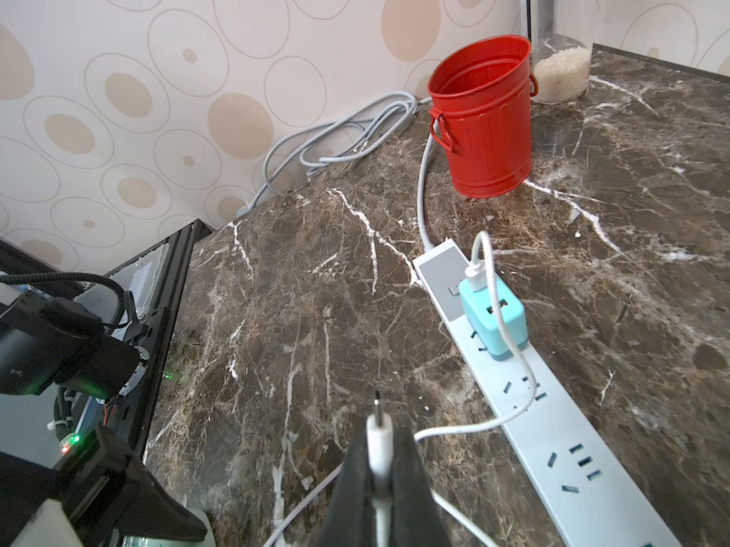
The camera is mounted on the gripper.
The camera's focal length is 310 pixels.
the point at column 555, row 282 distance from lens: 25.1 cm
the point at column 114, row 475 z-depth: 18.9 cm
distance between the point at column 555, row 282 and the point at column 374, row 71: 46.7 cm
far object the point at column 457, row 156 vs the point at column 374, row 71: the point at column 374, row 71
additional distance the point at column 690, row 401 beyond the point at column 380, row 424: 9.1 cm
sensor-to-point at column 211, row 103 distance: 51.8 cm
